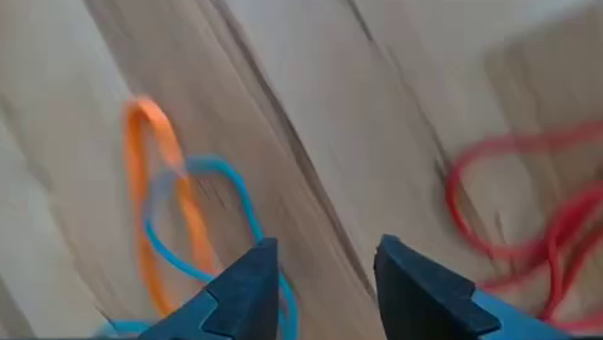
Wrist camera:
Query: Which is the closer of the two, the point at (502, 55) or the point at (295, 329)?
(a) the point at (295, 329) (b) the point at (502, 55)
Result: (b) the point at (502, 55)
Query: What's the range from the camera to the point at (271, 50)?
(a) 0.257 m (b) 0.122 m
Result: (b) 0.122 m
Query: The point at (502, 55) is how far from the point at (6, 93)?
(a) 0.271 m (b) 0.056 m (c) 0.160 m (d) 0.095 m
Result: (c) 0.160 m
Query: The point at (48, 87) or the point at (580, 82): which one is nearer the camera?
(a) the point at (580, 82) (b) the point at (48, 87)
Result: (a) the point at (580, 82)
